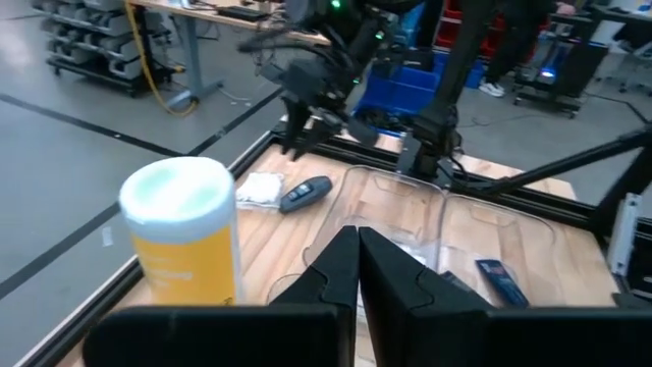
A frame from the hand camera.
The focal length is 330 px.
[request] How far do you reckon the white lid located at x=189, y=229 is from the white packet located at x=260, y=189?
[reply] 0.35 metres
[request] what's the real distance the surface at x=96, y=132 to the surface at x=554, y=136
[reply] 3.84 metres
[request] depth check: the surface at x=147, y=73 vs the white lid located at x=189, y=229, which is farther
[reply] The surface at x=147, y=73
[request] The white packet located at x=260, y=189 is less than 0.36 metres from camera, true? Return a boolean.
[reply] False
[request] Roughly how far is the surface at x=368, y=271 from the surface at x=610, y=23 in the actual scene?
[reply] 4.39 metres
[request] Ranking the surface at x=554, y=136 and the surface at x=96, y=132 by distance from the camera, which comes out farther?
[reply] The surface at x=554, y=136
